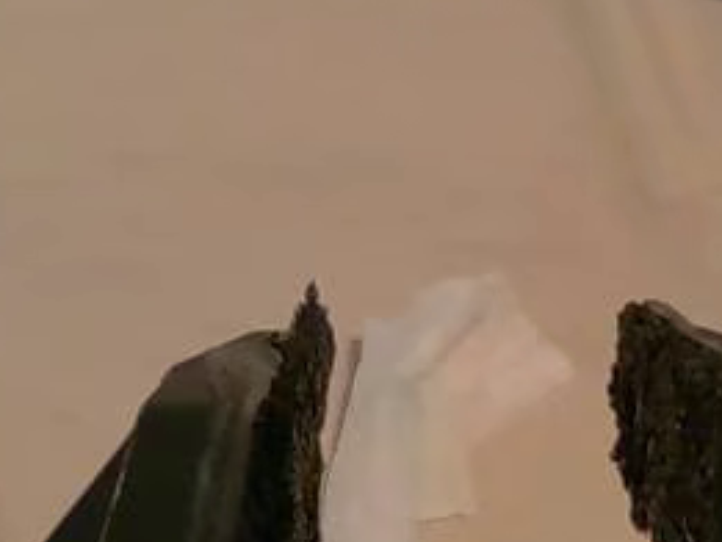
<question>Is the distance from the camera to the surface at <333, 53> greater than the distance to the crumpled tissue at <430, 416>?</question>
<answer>yes</answer>
